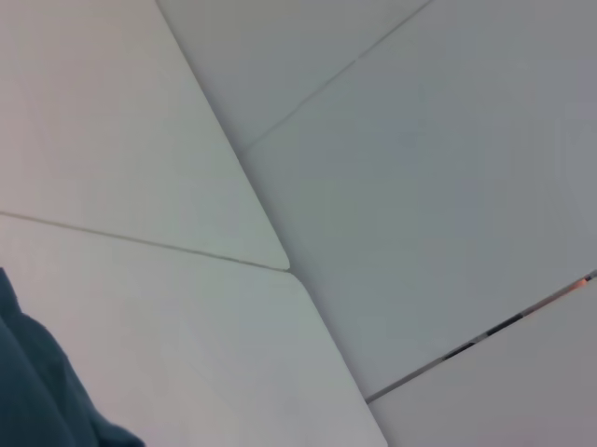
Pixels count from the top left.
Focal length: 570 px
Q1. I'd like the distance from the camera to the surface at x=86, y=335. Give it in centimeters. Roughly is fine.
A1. 35

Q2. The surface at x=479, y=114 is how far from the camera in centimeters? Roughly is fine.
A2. 63

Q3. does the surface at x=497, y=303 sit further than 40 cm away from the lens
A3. Yep.

